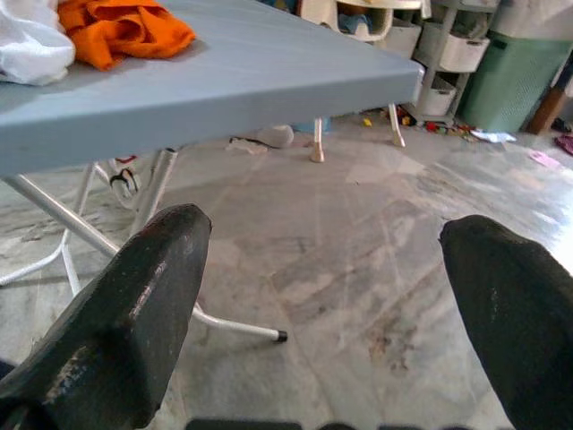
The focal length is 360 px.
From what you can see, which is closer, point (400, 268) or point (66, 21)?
point (66, 21)

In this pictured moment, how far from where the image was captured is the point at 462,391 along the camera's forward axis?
89.5cm

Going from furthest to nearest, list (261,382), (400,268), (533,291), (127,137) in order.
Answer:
1. (400,268)
2. (261,382)
3. (127,137)
4. (533,291)

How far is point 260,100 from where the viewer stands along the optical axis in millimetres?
351

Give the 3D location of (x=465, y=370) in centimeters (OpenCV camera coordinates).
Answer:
(46.0, 40.2, 93.9)

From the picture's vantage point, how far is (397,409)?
33.17 inches

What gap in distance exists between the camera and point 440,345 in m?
0.988

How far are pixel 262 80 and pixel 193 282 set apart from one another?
317mm

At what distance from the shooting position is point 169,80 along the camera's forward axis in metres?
0.341

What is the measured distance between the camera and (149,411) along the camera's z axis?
7.1 centimetres

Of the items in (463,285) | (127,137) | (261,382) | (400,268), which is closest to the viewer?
(463,285)

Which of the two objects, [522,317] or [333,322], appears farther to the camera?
[333,322]

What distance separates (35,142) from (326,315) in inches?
34.73

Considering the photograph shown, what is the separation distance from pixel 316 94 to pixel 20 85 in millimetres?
264

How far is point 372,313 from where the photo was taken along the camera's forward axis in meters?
1.043

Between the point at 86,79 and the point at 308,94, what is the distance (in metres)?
0.208

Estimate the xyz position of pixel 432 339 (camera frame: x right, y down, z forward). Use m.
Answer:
(0.400, 0.345, 0.998)

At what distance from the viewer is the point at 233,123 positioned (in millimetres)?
346

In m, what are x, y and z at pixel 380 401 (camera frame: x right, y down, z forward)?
(0.219, 0.438, 0.854)

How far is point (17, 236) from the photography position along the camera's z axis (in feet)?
3.826

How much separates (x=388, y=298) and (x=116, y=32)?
97.3 cm

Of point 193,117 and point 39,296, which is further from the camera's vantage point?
point 39,296

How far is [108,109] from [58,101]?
1.54 inches
